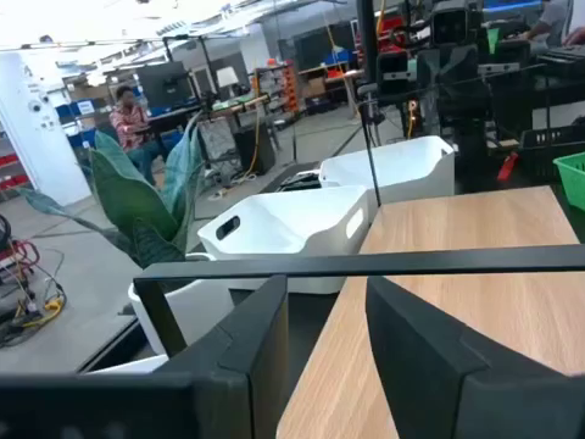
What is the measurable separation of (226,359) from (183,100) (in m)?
4.407

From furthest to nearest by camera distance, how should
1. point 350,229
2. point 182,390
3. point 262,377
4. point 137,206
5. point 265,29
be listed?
point 265,29 > point 350,229 > point 137,206 > point 262,377 > point 182,390

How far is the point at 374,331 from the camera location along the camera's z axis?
0.096 meters

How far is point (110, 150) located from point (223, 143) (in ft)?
12.985

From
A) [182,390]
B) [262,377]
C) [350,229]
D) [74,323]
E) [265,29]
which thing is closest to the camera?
[182,390]

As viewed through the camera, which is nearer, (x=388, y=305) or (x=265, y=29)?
(x=388, y=305)

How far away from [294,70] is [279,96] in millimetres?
332

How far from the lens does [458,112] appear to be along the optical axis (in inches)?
27.51

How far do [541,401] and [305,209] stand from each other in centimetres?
54.3

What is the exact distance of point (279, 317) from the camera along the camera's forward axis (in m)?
0.082

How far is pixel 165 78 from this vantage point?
4000 mm

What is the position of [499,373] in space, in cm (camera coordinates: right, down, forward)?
(3.0, 2.3, 5.7)

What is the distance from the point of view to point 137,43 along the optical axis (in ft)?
14.512

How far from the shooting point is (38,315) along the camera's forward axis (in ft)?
8.010

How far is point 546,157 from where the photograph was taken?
0.654 m

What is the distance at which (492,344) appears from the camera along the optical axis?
67 millimetres

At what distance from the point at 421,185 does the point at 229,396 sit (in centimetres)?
60.8

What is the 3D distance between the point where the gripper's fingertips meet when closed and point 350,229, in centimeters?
37.5

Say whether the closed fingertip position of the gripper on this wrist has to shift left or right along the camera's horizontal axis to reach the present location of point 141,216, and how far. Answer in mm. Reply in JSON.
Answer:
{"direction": "left", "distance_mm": 153}

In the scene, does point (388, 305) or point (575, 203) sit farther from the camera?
point (575, 203)

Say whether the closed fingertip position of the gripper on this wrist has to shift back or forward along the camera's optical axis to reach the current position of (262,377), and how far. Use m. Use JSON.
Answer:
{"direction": "back", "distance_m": 0.044}

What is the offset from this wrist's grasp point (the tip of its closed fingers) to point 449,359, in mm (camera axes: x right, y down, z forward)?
(15, 2, -47)

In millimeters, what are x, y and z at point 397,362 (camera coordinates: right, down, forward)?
(22, 30, 82)

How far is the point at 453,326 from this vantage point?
74mm

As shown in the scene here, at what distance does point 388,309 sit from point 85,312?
102.04 inches

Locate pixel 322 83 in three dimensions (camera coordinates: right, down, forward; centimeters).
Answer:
(33.7, -153.9, 448.8)
